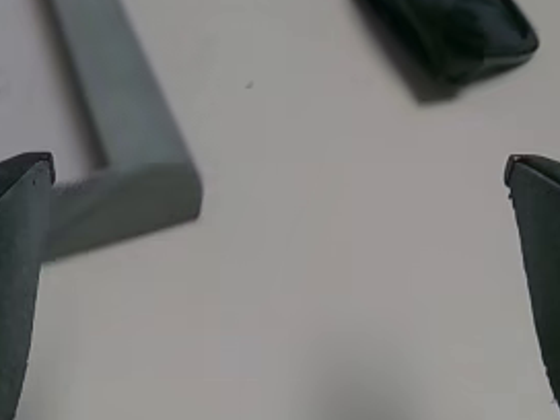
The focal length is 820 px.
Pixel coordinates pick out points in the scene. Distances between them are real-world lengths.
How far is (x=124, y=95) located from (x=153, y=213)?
0.03m

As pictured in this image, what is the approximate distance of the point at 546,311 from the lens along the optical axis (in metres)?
0.11

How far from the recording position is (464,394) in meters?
0.19

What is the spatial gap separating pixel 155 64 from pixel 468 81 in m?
0.10

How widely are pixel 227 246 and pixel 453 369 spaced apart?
63 mm

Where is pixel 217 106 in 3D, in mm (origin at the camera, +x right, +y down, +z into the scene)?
(-19, -33, 246)

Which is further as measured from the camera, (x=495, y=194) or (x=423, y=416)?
(x=495, y=194)

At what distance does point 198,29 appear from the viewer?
0.887 ft

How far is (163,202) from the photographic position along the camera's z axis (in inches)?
8.21

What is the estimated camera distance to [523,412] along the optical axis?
18.5 cm

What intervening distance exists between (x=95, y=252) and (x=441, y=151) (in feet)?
0.33

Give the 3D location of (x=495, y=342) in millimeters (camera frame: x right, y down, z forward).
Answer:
(50, 30, 196)

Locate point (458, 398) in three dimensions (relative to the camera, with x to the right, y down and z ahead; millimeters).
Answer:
(39, 41, 187)

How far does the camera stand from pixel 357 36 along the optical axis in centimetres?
26.9

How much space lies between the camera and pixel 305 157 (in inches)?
9.16

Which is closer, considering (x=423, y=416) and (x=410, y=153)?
(x=423, y=416)

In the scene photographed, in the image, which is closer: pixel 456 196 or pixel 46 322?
pixel 46 322

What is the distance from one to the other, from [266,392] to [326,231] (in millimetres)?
48

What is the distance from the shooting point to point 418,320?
199 millimetres

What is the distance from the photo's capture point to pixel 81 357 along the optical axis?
191 millimetres

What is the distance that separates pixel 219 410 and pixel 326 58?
0.12 m
